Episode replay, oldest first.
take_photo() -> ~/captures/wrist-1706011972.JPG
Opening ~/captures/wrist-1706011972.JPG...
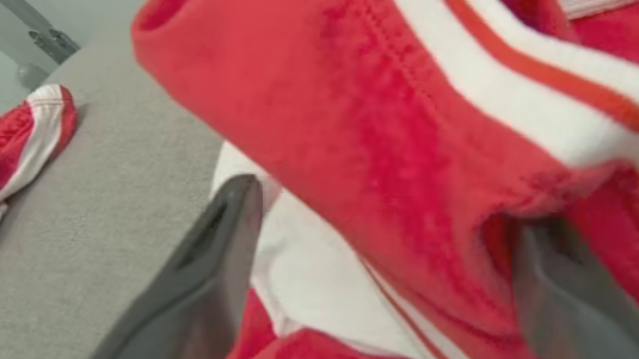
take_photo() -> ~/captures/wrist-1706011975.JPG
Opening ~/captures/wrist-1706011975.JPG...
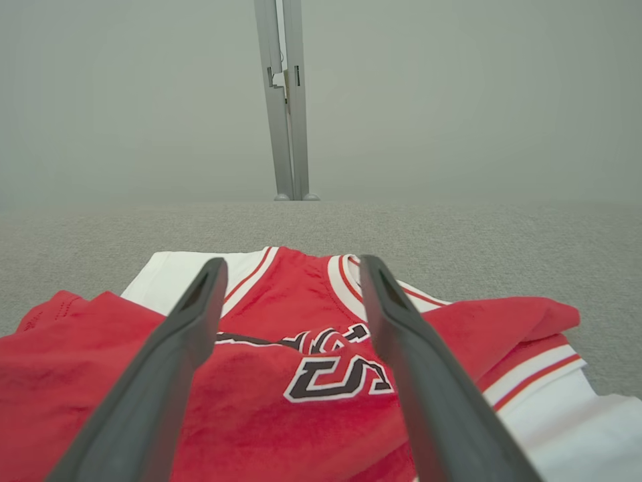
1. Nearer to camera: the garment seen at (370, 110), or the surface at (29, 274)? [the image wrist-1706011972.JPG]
garment seen at (370, 110)
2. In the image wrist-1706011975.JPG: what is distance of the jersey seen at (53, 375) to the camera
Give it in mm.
161
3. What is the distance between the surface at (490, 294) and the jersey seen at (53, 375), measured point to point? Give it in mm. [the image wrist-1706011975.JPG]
307
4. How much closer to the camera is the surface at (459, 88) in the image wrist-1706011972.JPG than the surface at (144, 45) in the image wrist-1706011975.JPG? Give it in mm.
501
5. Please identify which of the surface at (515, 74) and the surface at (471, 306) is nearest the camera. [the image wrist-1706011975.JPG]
surface at (471, 306)
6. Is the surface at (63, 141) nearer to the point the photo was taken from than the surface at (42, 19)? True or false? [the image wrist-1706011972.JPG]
True.
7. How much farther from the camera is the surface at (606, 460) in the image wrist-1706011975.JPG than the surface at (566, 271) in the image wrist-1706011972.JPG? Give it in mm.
94
